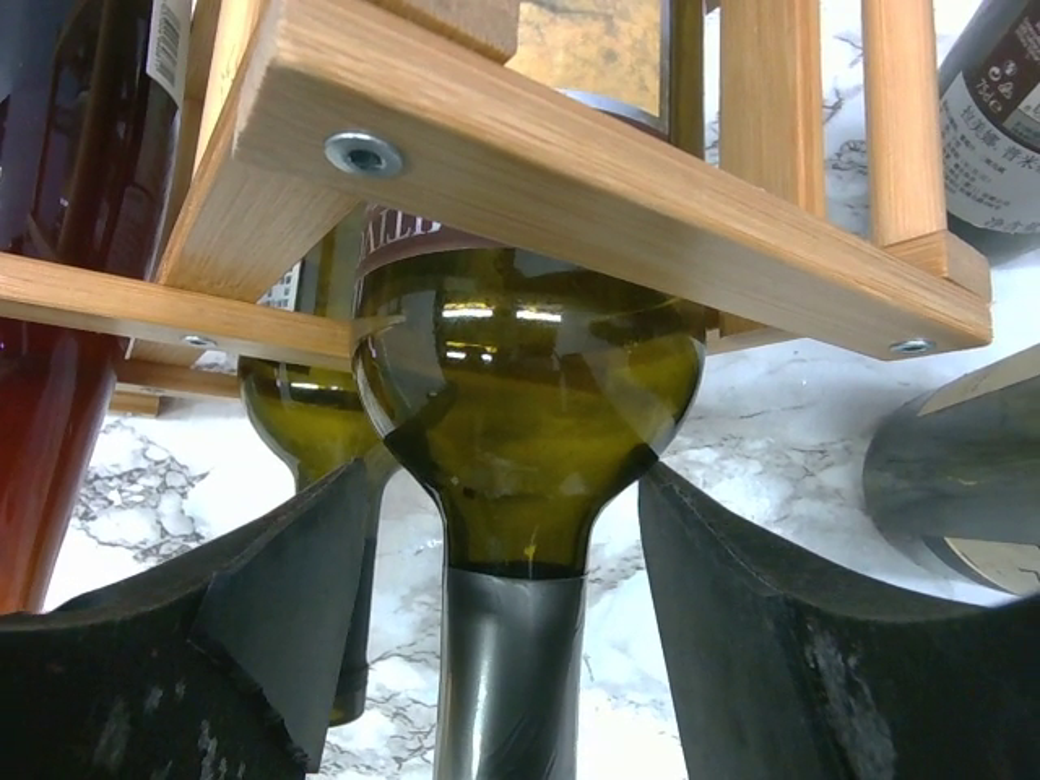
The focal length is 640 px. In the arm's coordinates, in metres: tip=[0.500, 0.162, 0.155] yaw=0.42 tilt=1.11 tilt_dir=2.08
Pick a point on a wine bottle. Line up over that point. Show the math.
Wine bottle: at (992, 69)
Where the gripper would land: (500, 478)
Error right in the image ≈ 0.142 m
Error up in the image ≈ 0.119 m
Image right, in the arm's axes = (cos(yaw), sin(yaw)) = (cos(0.42), sin(0.42)) = (0.913, 0.408)
Image up, in the arm's axes = (-sin(yaw), cos(yaw)) = (-0.408, 0.913)
Move = error right × image right + error up × image up = 0.142 × (0.913, 0.408) + 0.119 × (-0.408, 0.913) = (0.081, 0.167) m
Target = tip + move = (0.500, 0.162) + (0.081, 0.167) = (0.581, 0.329) m
Distance to move = √(0.081² + 0.167²) = 0.186 m
Lined up already (within 0.02 m)? 0.186 ≥ 0.02, so no
